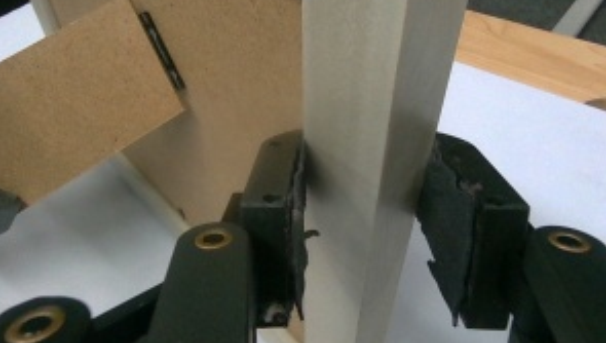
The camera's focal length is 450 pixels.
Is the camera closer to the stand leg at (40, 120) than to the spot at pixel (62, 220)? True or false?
True.

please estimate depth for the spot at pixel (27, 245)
27.4 cm.

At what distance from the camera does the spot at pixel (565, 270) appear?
6.1 cm.

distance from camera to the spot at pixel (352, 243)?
9.6 cm.

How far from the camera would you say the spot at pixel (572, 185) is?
24.8 cm.

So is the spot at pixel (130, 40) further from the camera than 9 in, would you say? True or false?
False.

